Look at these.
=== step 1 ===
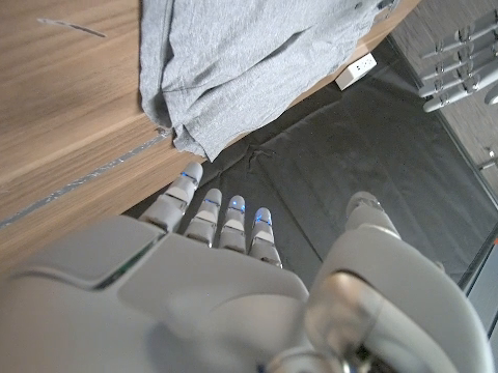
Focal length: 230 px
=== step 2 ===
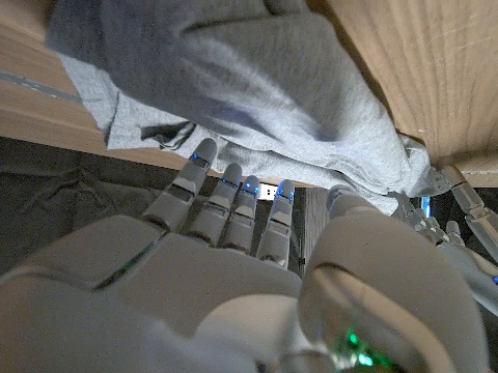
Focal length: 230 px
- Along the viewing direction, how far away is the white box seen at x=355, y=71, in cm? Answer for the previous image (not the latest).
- The camera sees the white box seen at x=355, y=71 at a depth of 79.3 centimeters.
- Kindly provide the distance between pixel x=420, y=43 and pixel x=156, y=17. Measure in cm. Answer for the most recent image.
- Pixel x=420, y=43 and pixel x=156, y=17 are 11.6 centimeters apart.
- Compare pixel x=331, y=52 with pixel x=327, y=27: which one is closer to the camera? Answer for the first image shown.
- When pixel x=331, y=52 and pixel x=327, y=27 are compared by distance to the camera, the closer is pixel x=327, y=27.
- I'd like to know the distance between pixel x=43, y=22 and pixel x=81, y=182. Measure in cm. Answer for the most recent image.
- Pixel x=43, y=22 and pixel x=81, y=182 sit about 36.4 centimeters from each other.
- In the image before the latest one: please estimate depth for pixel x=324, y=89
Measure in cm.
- The camera sees pixel x=324, y=89 at a depth of 81.4 centimeters.
